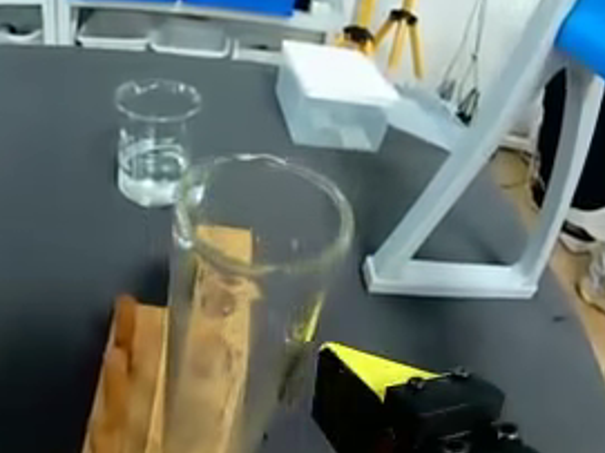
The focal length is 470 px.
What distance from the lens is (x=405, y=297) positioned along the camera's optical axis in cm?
34.8

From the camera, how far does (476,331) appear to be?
33.9 cm

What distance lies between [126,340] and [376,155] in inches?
13.71

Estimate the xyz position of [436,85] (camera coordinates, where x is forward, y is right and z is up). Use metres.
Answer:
(2.506, 0.789, 0.746)

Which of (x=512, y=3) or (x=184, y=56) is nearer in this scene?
(x=184, y=56)

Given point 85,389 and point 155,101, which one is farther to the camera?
point 155,101

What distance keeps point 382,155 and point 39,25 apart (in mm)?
1926

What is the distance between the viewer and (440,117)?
1.773 feet

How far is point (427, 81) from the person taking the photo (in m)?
2.477

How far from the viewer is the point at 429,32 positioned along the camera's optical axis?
229.2cm

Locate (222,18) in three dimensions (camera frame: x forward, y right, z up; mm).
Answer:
(1930, -319, 917)

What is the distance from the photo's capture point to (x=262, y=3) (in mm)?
1569

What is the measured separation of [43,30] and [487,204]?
6.047 ft

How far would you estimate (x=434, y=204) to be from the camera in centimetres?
30.5

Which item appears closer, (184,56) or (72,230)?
(72,230)

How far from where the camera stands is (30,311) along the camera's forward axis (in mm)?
253

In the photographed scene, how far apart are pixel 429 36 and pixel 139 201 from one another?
233.2 centimetres

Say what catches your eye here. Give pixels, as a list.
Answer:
- test tube (244,311)
